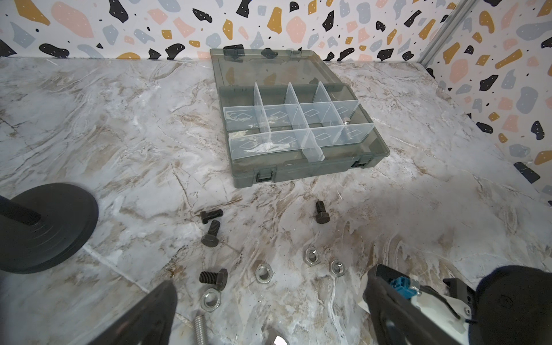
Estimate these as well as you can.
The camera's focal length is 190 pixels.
To get the silver screw near (200, 329) sliding away from the matte black hex screw near (323, 217), which side of it do I hit, left or right, camera view? -> Right.
Of the matte black hex screw near (323, 217) or the silver screw near (200, 329), which one would someone be wrong to call the one on the left in this photo? -> The matte black hex screw.
In pixel coordinates with the origin at the top-left and y increasing downward, which has the larger y value: the silver screw near (200, 329) or the matte black hex screw near (323, 217)? -> The silver screw.
